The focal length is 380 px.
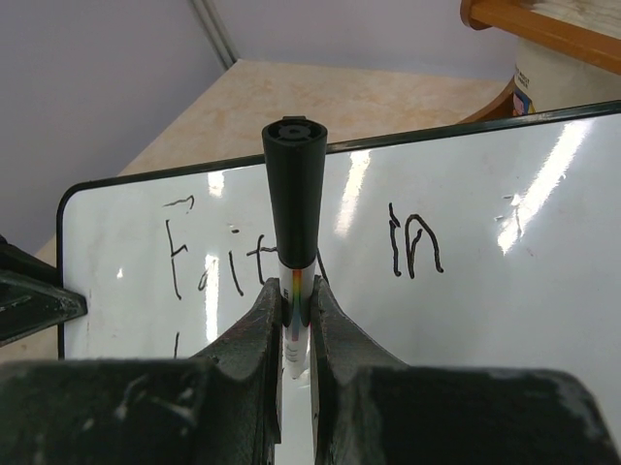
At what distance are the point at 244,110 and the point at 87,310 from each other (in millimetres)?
440

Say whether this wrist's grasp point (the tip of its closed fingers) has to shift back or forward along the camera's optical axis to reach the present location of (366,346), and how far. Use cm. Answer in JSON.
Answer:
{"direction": "back", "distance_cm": 6.3}

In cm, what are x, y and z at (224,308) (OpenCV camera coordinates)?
(-5.2, 4.4, 23.2)

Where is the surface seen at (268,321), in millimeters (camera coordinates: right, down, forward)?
(-11, 23, 101)

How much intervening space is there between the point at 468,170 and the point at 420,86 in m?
0.384

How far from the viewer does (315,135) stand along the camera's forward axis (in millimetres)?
80

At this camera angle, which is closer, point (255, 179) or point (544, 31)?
point (255, 179)

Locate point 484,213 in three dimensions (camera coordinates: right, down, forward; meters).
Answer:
(0.084, -0.011, 0.183)

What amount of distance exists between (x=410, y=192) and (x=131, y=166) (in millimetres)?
566

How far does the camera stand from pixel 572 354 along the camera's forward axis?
16.5 cm

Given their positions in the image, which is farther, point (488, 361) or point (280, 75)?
point (280, 75)

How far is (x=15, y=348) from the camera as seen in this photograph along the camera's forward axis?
1.500 ft

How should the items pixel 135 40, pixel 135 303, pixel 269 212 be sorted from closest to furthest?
pixel 269 212
pixel 135 303
pixel 135 40

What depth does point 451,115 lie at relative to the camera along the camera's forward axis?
47.1 cm

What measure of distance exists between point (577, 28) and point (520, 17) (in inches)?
1.62

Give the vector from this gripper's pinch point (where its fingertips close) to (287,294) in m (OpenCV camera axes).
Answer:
(-0.003, -0.002, -0.030)

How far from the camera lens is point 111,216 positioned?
0.874ft

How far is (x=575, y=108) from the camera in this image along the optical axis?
0.561 feet

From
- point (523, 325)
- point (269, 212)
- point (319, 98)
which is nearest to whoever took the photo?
point (523, 325)

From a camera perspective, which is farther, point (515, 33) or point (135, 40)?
point (135, 40)

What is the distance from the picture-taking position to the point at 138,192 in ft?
0.849

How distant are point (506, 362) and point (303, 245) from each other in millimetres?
132

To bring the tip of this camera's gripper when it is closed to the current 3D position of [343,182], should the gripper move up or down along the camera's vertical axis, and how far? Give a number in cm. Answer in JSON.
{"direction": "up", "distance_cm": 4.9}

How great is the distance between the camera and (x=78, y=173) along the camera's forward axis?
0.631 m

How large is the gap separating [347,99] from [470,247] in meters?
0.425

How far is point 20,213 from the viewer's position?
58.5cm

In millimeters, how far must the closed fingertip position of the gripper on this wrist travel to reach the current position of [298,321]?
21
